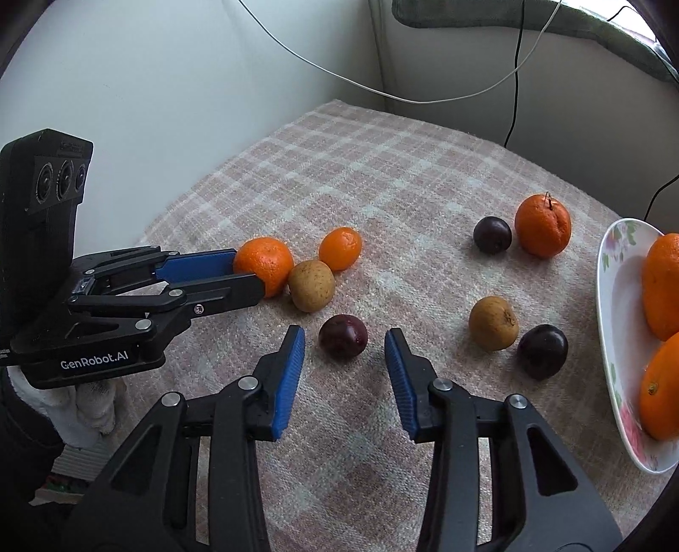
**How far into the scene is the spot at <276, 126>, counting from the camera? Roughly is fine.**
32 cm.

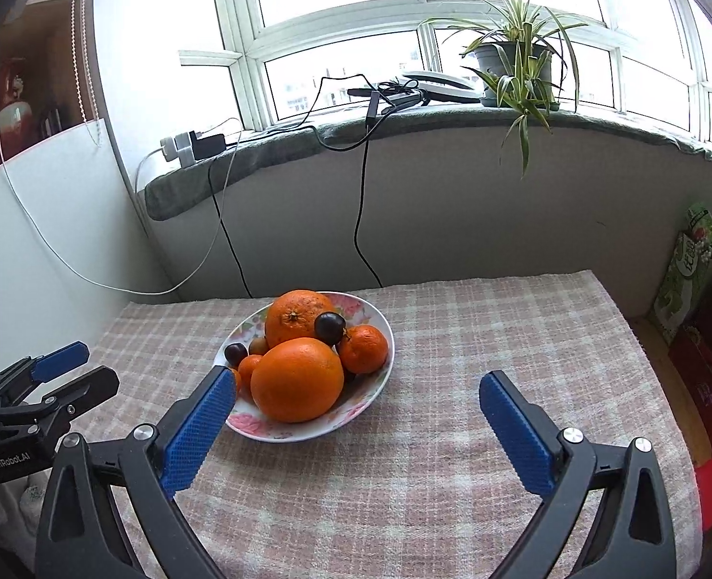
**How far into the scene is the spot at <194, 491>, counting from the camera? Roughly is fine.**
18 cm.

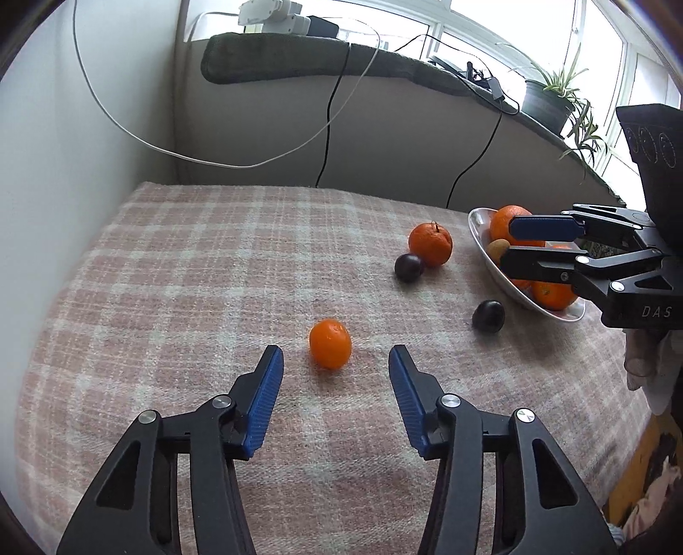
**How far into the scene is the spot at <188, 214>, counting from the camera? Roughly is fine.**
22 cm.

